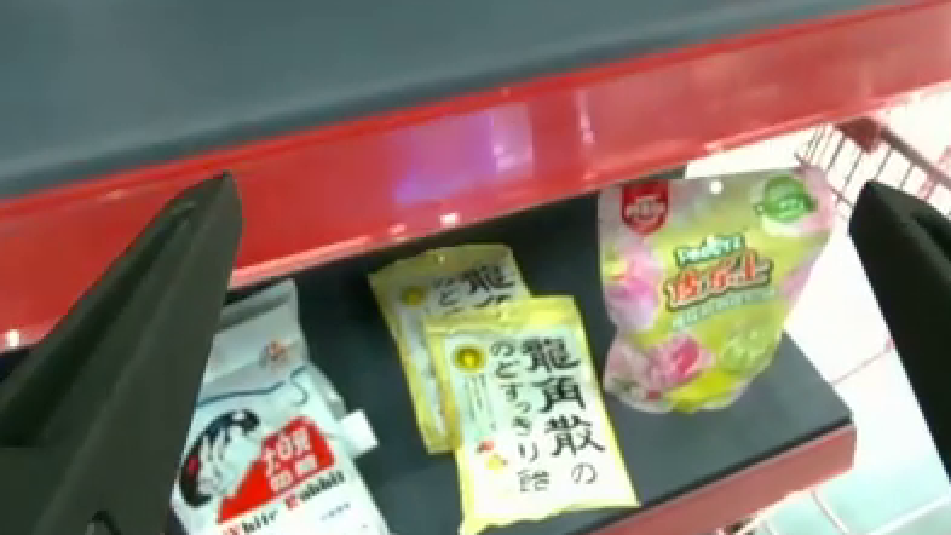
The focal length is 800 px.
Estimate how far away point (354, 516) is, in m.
0.543
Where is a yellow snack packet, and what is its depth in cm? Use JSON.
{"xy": [538, 458], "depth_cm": 58.0}
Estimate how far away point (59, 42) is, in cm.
25.9
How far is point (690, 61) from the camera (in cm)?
26.8
